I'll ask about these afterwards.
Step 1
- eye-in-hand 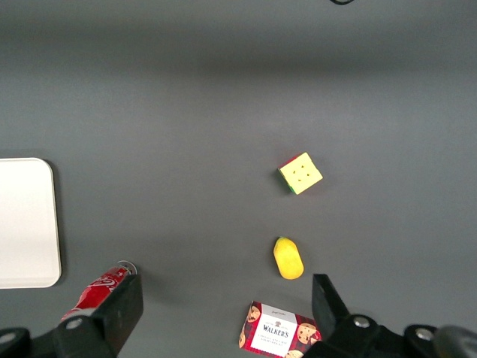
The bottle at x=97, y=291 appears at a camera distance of 48.1cm.
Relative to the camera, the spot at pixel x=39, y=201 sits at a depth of 58.6cm.
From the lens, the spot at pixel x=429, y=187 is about 57.7cm away.
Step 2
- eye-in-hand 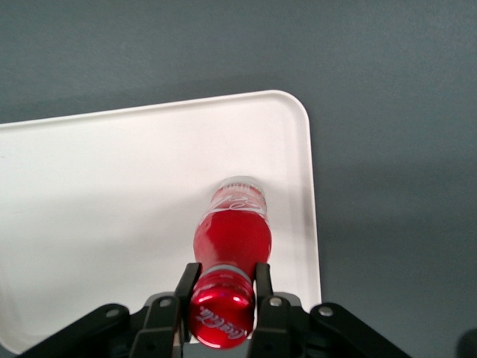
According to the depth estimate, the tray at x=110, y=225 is 31.3cm from the camera.
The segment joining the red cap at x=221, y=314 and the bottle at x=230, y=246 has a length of 4.7cm.
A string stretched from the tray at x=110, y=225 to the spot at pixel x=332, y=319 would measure 27.6cm.
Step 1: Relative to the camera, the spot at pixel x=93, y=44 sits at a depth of 56.7cm.
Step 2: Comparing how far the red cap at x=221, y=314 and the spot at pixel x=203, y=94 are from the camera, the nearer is the red cap at x=221, y=314.
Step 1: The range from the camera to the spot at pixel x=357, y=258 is 58.9cm.
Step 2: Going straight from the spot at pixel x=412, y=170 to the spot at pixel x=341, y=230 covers 9.5cm.
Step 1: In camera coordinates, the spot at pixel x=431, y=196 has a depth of 57.9cm.
